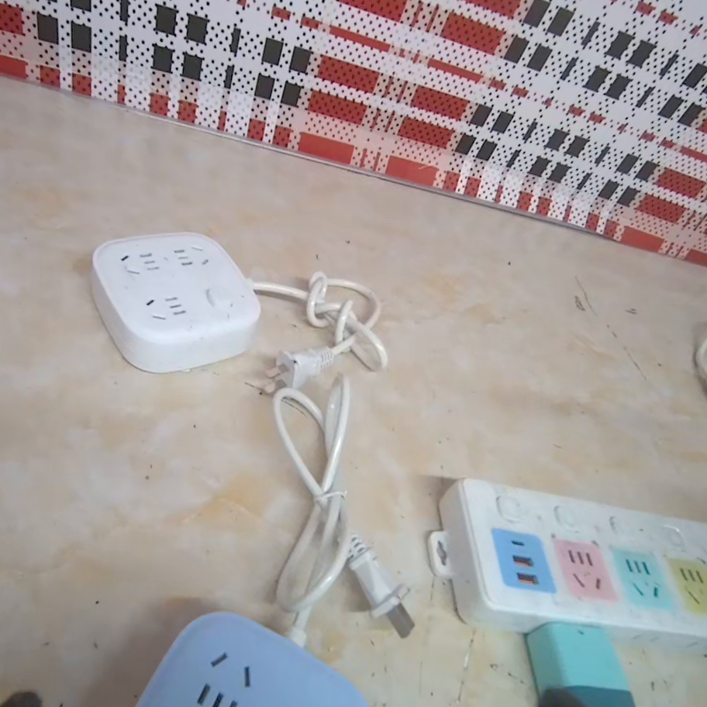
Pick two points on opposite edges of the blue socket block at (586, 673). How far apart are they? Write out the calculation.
Actual size ≈ 4.6 cm
Opposite edges: (538, 690), (619, 663)
Size in the image = √((619 - 538)² + (690 - 663)²) = 85 px
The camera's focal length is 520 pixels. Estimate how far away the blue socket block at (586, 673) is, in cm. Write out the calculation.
Distance = focal length · actual size / size in the image = 520 · 4.6 / 85 = 28.1 cm
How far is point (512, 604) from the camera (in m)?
0.281
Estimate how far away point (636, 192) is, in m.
0.706
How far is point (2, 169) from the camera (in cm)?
41.6
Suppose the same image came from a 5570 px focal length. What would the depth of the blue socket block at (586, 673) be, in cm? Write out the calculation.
Distance = focal length · actual size / size in the image = 5570 · 4.6 / 85 = 301.4 cm
